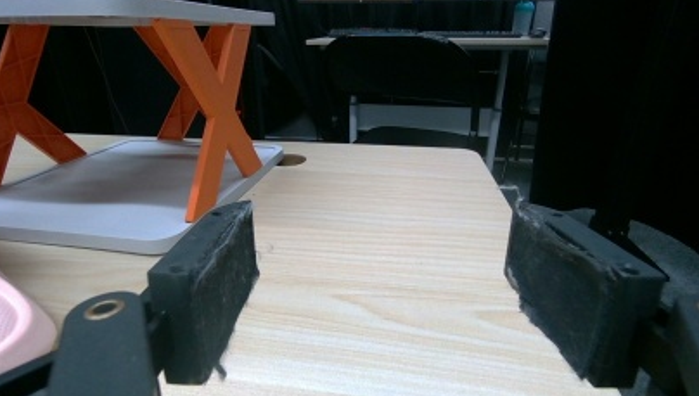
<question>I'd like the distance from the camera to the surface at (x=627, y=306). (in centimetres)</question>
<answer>6.5 centimetres</answer>
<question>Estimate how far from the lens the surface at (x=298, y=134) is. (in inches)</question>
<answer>96.1 inches</answer>
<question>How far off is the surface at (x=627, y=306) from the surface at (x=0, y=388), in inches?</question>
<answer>3.9 inches</answer>
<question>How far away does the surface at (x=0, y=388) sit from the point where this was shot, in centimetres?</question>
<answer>5.2 centimetres</answer>
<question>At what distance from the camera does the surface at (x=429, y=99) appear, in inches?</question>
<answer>41.6 inches</answer>
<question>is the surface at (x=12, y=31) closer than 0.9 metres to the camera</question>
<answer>yep</answer>
